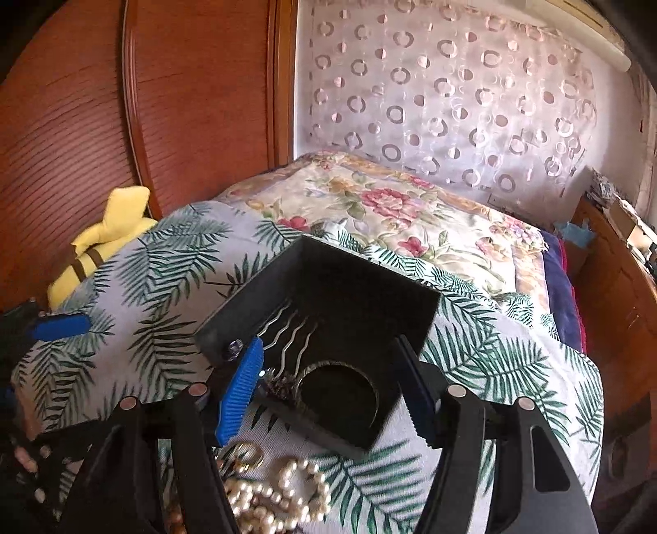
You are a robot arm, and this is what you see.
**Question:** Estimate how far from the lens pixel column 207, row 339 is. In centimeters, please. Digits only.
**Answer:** 15.2

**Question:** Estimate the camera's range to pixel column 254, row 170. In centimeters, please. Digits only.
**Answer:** 115.9

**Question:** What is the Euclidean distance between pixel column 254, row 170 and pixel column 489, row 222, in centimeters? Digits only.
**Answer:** 115.5

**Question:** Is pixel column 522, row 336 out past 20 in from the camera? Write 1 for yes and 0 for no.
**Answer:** 0

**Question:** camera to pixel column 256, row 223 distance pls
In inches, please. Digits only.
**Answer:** 13.1

